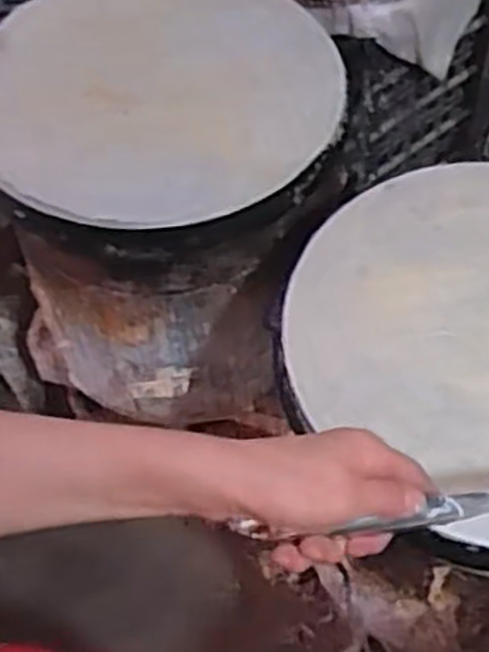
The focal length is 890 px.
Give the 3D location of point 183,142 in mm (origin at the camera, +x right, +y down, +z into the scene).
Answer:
(-59, -179, 866)

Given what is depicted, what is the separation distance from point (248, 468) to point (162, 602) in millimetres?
1207

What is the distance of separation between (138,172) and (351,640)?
99.7cm

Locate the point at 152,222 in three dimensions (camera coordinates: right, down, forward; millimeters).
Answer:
(-83, -95, 817)

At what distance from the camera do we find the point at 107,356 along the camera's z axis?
1.066 metres

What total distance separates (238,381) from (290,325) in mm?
370

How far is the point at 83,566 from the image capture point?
1.657 m

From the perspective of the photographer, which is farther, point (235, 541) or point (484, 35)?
point (235, 541)

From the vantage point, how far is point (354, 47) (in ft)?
3.695

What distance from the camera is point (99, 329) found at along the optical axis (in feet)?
3.359

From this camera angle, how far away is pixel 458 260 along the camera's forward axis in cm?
79.6

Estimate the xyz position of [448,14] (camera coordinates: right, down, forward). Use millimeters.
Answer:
(264, -403, 1120)

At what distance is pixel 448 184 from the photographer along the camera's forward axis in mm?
848

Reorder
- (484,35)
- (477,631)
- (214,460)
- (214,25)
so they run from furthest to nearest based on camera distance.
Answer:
(484,35) → (214,25) → (477,631) → (214,460)

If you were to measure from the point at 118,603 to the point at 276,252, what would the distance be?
929mm

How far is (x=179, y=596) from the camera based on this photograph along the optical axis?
1616 mm

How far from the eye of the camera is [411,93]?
129.4 centimetres

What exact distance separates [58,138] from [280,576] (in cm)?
96.9

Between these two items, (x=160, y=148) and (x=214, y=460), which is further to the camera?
(x=160, y=148)

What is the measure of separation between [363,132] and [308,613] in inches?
32.70

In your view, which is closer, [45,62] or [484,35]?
[45,62]

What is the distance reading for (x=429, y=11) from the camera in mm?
1115

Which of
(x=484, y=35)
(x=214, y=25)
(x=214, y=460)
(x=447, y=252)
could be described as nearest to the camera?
(x=214, y=460)
